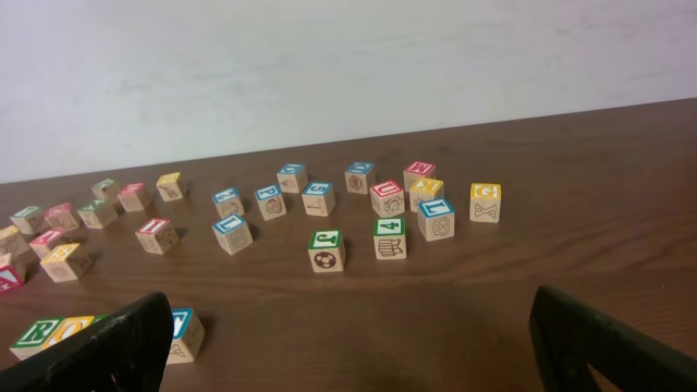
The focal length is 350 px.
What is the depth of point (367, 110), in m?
0.60
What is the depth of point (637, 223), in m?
0.34
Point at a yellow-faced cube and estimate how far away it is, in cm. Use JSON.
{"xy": [66, 262], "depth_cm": 38.5}
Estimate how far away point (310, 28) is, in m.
0.54
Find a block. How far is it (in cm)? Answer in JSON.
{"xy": [318, 194], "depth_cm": 42.0}
